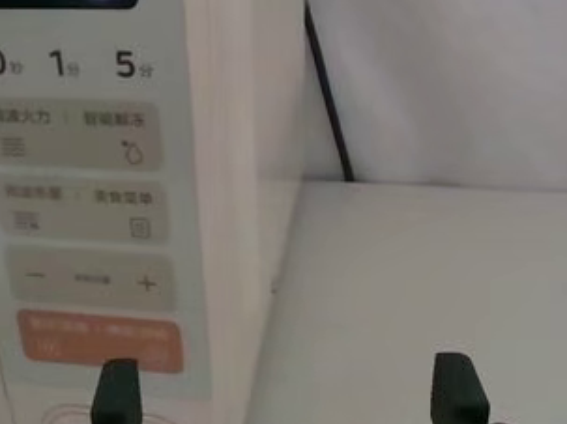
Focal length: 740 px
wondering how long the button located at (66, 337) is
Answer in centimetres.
5.9cm
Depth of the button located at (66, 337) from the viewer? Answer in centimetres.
25.7cm
